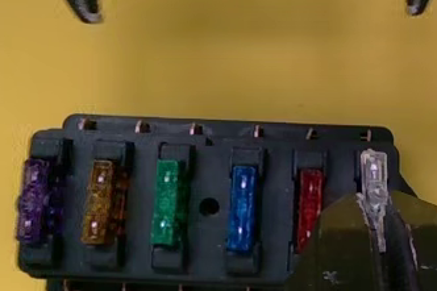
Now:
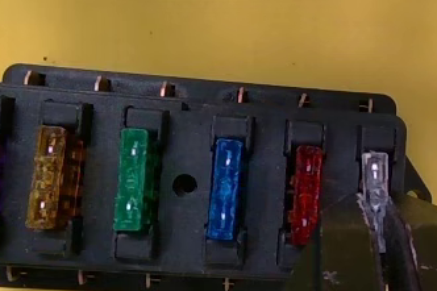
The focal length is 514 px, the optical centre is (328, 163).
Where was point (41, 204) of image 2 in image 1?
[93, 224]
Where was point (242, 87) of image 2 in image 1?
[258, 125]
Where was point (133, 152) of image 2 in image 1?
[166, 179]
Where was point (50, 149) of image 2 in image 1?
[100, 179]
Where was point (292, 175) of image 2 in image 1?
[299, 196]
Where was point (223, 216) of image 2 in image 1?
[240, 230]
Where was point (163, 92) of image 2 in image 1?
[192, 132]
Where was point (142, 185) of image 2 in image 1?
[174, 206]
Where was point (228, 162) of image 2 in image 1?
[244, 185]
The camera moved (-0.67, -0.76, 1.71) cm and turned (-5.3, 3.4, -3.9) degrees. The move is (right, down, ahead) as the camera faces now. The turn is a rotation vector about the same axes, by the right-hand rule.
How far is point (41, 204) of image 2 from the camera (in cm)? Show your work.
Match in image 1: (93, 224)
Lens distortion: too large to triangulate
Estimated depth ≈ 9.6 cm
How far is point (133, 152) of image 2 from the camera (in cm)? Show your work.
Match in image 1: (166, 179)
Lens distortion: small
With the camera's turn undone = (166, 179) rotated by (5.3, -3.4, 3.9) degrees = (132, 119)
Disparity in y = 119 - 152 = -33 px
Pixels from centre = 119 - 163 = -44 px
Depth = (focal length * move down - pixels from centre * move ahead) / disparity = (514 * (-0.76) - (-44) * 1.71) / (-33) = (-390.64 - (-75.24)) / (-33) = -315.4 / (-33) = 9.6 cm
